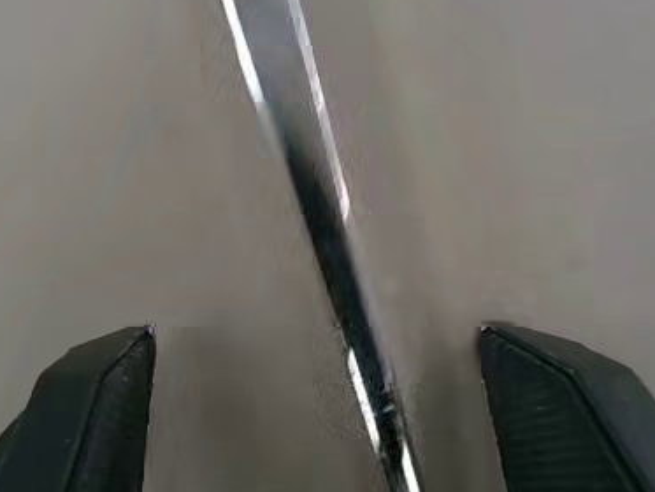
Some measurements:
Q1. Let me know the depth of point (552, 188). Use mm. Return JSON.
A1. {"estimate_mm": 105}

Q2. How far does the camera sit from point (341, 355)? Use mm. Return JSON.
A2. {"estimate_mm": 102}

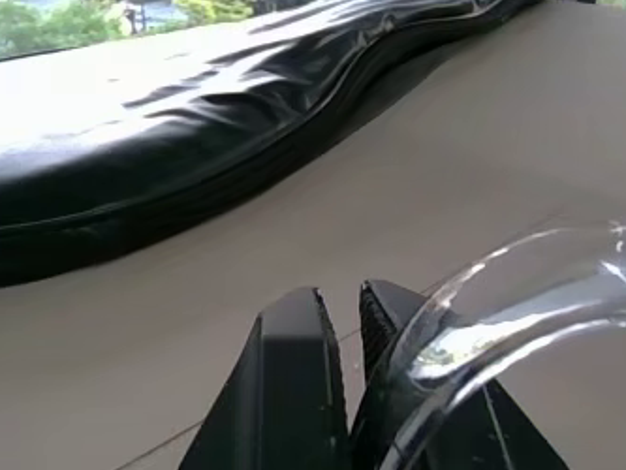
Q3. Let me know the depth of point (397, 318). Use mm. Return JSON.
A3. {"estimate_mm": 83}

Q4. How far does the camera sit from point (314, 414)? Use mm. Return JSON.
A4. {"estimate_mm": 66}

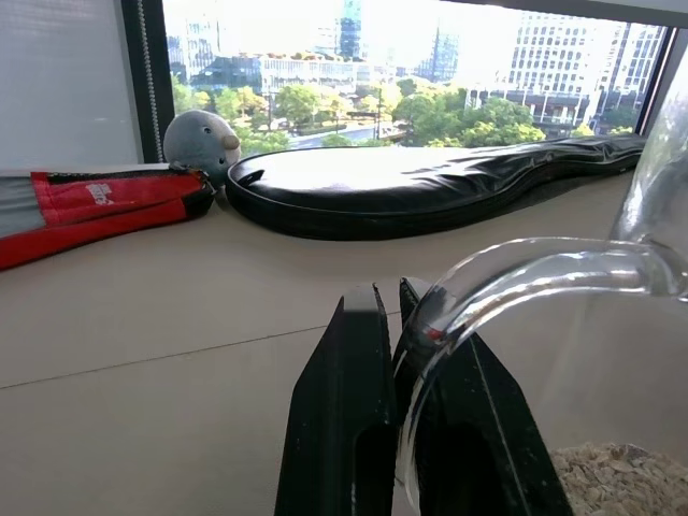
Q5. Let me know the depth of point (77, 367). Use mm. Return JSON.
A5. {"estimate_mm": 165}

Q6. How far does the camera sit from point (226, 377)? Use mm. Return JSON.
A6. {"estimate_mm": 165}

